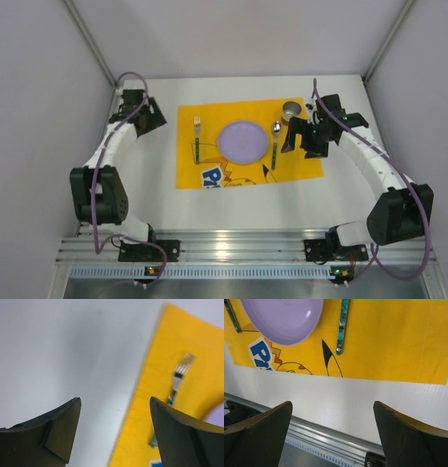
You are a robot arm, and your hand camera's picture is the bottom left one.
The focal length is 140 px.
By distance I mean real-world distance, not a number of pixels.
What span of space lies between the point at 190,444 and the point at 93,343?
0.22 meters

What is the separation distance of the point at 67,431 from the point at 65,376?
6.10 inches

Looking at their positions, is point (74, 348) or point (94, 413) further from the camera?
point (94, 413)

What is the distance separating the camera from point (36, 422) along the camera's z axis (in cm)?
8.1

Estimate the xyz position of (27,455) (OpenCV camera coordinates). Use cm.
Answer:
(-4.1, 3.4, 6.4)

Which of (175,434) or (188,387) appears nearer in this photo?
(175,434)

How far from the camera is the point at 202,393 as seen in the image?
302 millimetres

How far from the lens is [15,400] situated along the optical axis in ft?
0.79

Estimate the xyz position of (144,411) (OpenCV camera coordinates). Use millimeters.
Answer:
(63, 60, 285)

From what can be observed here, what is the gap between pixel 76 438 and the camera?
0.27 metres

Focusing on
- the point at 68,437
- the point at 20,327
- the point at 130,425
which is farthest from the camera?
the point at 130,425

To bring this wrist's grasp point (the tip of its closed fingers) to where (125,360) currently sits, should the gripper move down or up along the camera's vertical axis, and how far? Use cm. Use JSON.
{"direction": "up", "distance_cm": 6.3}

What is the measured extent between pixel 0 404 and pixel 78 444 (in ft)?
0.51

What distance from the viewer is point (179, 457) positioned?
81mm

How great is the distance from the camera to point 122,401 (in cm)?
27.4

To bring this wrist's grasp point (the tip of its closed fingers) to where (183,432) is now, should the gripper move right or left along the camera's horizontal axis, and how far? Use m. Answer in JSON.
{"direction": "right", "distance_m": 0.038}

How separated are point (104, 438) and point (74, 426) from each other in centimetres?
17.1

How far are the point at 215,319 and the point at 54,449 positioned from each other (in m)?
0.36

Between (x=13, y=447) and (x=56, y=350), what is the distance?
8.24 inches

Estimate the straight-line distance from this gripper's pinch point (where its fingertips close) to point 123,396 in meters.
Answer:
0.12

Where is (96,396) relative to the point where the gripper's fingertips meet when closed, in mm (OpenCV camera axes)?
(-34, 6, 114)

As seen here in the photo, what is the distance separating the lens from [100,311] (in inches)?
9.41

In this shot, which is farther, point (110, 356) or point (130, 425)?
point (130, 425)

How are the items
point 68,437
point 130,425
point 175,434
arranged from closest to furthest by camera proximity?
point 175,434, point 68,437, point 130,425

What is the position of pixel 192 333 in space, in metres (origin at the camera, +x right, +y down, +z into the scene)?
(0.159, -0.102, 0.274)

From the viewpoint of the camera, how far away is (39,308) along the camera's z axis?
22.3 cm

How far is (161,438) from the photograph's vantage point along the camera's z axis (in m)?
0.11
